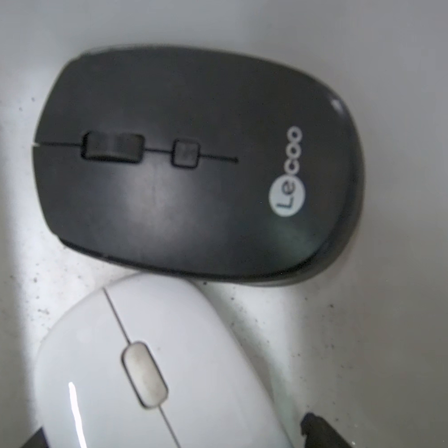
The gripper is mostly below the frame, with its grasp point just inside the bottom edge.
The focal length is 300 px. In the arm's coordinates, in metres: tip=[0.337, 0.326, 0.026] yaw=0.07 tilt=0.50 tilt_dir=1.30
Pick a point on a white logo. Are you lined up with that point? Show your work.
White logo: at (286, 190)
Spot straight below the gripper: (189, 437)
Offset right in the image ≈ 0.021 m
Offset up in the image ≈ 0.069 m
Image right, in the arm's axes = (cos(yaw), sin(yaw)) = (cos(0.07), sin(0.07)) = (0.998, 0.070)
Image up, in the arm's axes = (-sin(yaw), cos(yaw)) = (-0.070, 0.998)
Move = offset right · image right + offset up · image up = 0.021 · (0.998, 0.070) + 0.069 · (-0.070, 0.998) = (0.016, 0.070) m
New position = tip + move = (0.337, 0.326) + (0.016, 0.070) = (0.353, 0.396) m
Distance to move = √(0.016² + 0.070²) = 0.072 m
Lined up (within 0.02 m)? 0.072 ≥ 0.02, so no
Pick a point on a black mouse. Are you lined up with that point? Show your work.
Black mouse: at (199, 152)
Spot straight below the gripper: (189, 437)
Offset right in the image ≈ -0.002 m
Offset up in the image ≈ 0.076 m
Image right, in the arm's axes = (cos(yaw), sin(yaw)) = (cos(0.07), sin(0.07)) = (0.998, 0.070)
Image up, in the arm's axes = (-sin(yaw), cos(yaw)) = (-0.070, 0.998)
Move = offset right · image right + offset up · image up = -0.002 · (0.998, 0.070) + 0.076 · (-0.070, 0.998) = (-0.007, 0.076) m
New position = tip + move = (0.337, 0.326) + (-0.007, 0.076) = (0.330, 0.402) m
Distance to move = √((-0.007)² + 0.076²) = 0.076 m
Lined up (within 0.02 m)? 0.076 ≥ 0.02, so no
